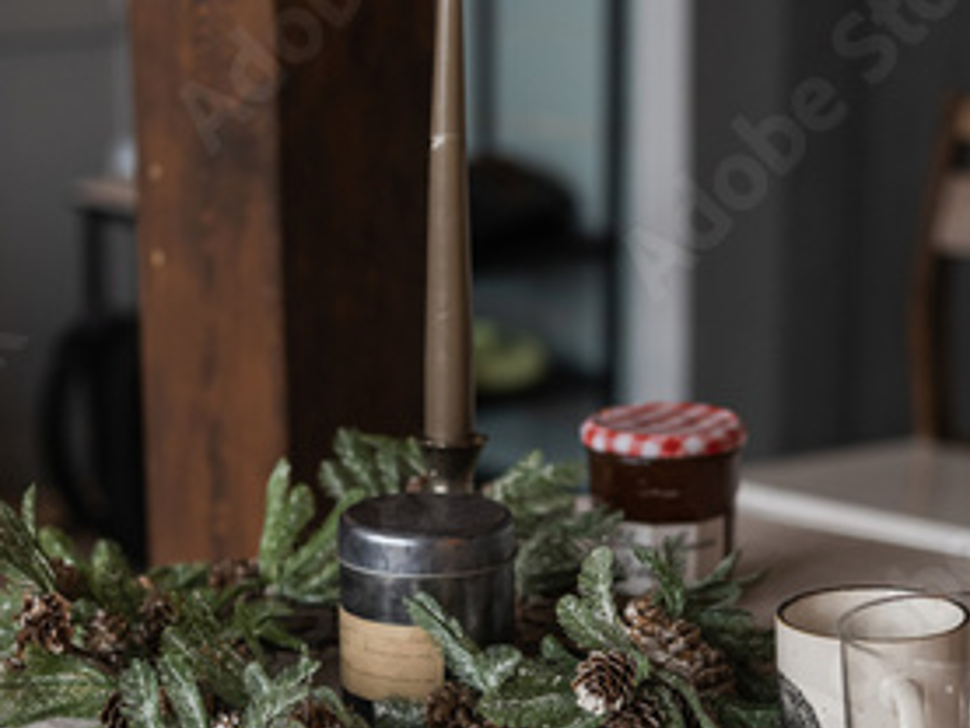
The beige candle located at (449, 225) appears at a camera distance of 1460 mm.
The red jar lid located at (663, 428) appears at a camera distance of 1585 mm.
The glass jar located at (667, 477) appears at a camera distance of 1577 mm.
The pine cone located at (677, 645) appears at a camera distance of 1401 mm.
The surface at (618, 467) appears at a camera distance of 1583 mm.
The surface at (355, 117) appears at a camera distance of 2083 mm.
